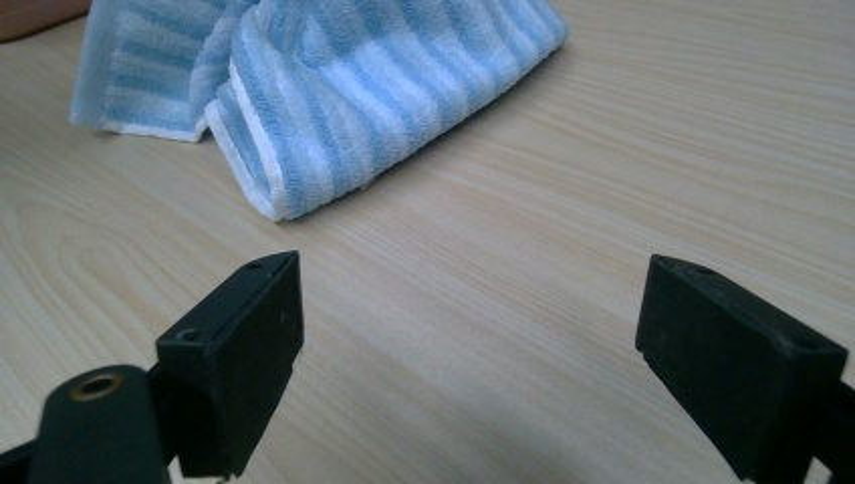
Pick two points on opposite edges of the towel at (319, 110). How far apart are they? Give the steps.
Real size ~ 19.8 cm
Opposite edges: (71, 110), (476, 110)
Apparent size = 476 - 71 = 405 px
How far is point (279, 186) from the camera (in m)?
0.168
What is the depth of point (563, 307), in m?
0.154
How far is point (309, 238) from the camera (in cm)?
17.9
